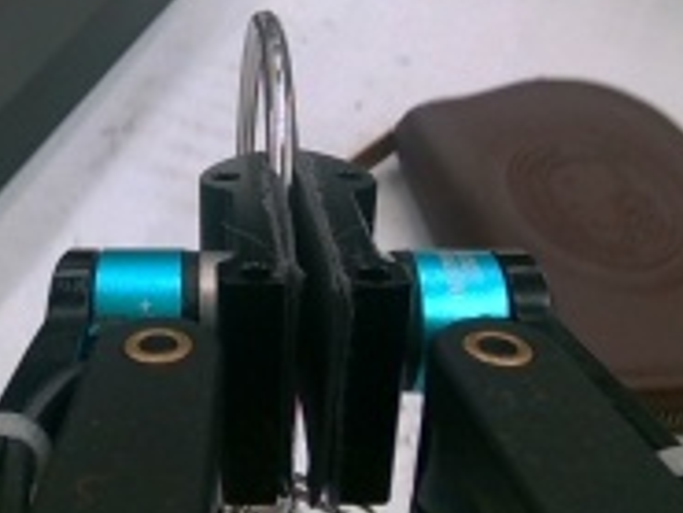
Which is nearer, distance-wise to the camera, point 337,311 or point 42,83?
point 337,311

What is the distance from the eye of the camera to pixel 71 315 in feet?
0.27

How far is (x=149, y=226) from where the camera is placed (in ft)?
0.76

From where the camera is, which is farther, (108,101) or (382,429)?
(108,101)

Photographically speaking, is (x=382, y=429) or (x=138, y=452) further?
(x=382, y=429)

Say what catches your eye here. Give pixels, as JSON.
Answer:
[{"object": "key ring", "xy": [267, 105]}]

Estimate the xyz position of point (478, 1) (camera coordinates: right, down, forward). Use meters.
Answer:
(0.054, -0.103, 0.332)

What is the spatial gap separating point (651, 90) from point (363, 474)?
0.27 m

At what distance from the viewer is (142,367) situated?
0.229 ft

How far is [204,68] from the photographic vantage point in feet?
0.91

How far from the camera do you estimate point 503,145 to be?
0.24 m

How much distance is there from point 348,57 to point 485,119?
7.1cm

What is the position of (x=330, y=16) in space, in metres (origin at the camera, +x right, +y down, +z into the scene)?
(-0.005, -0.093, 0.309)

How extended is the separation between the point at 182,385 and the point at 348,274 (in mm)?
25

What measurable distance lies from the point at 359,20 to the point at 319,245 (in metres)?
0.24

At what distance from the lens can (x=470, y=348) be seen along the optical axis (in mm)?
78

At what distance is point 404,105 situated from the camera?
0.28 meters

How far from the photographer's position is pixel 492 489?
0.218ft
